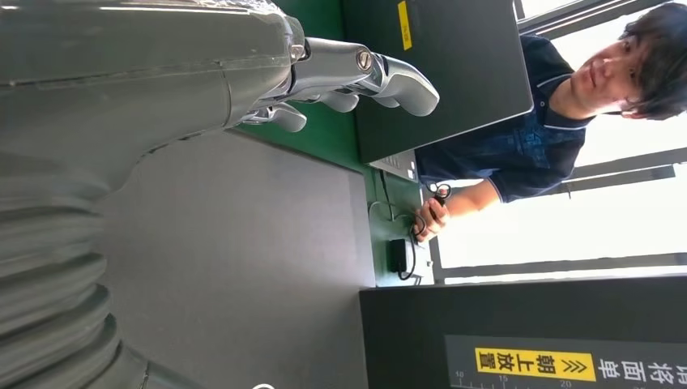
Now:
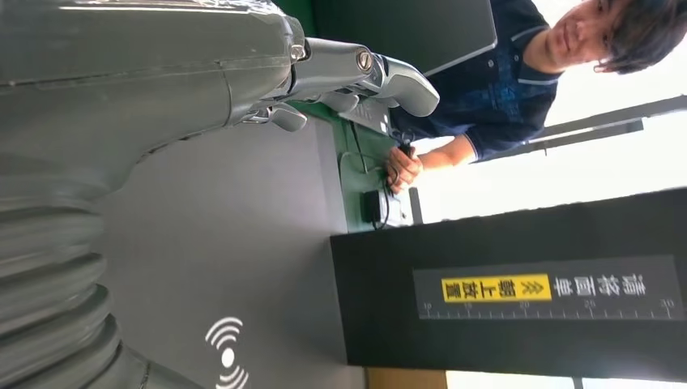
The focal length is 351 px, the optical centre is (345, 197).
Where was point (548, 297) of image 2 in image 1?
[591, 377]
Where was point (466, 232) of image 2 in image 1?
[501, 300]
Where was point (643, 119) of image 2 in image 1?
[674, 165]
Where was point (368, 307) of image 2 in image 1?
[395, 369]
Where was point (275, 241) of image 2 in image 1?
[308, 300]
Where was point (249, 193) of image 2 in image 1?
[285, 252]
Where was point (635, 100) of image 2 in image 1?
[667, 145]
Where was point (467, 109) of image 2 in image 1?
[492, 153]
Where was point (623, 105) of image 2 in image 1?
[651, 150]
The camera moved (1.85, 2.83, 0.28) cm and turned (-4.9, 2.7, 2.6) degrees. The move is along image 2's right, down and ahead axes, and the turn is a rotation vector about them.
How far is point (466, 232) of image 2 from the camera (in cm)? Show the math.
In image 1: (501, 300)
Lens distortion: small
Corrected for the turn = (501, 300) rotated by (4.9, -2.7, -2.6) degrees = (482, 260)
Disparity in y = 260 - 232 = 28 px
Pixels from centre = 260 - 197 = 63 px
Depth = (focal length × move down - pixels from centre × move ahead) / disparity = (351 × 2.83 - 63 × 0.28) / 28 = (993.33 - 17.64) / 28 = 975.69 / 28 = 34.8 cm
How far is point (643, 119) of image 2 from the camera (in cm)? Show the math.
In image 1: (674, 165)
Lens distortion: small
Corrected for the turn = (674, 165) rotated by (4.9, -2.7, -2.6) degrees = (646, 122)
Disparity in x = 646 - 643 = 3 px, too small to triangulate
Estimated depth ≈ 240.9 cm
